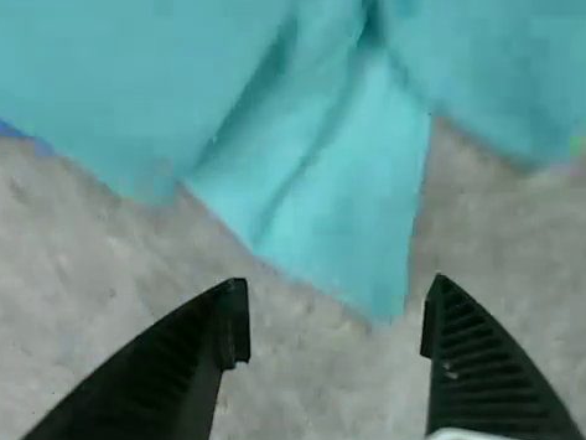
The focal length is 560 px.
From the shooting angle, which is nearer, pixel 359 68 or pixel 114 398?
pixel 114 398

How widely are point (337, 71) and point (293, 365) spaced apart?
0.099 meters

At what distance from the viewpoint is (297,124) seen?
0.505 feet

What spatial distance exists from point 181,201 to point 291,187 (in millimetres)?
33

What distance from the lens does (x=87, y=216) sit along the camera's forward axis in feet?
0.545

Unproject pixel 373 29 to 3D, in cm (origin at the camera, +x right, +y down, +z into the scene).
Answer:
(2.1, -5.1, 14.9)

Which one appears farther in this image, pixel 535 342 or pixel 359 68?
pixel 535 342

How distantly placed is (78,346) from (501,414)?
143 mm

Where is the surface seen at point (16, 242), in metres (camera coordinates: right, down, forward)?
(-0.083, 0.007, 0.170)

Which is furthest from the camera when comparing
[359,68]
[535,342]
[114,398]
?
[535,342]

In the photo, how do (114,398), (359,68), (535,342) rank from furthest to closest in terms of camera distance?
1. (535,342)
2. (359,68)
3. (114,398)

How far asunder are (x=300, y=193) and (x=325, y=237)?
0.052ft

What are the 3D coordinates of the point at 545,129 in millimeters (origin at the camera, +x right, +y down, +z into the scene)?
(69, -25, 156)

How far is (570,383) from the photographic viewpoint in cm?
20.0

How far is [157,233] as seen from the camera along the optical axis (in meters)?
0.169

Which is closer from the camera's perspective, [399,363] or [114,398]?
[114,398]

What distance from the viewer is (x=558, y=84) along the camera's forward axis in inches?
5.92

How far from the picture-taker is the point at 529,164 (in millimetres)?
164

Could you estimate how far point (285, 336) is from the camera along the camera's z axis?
0.615 feet

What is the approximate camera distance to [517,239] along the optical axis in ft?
0.570

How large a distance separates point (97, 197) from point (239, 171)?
0.043 m

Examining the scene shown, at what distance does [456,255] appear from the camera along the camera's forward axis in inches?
6.91

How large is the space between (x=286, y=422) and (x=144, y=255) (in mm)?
81
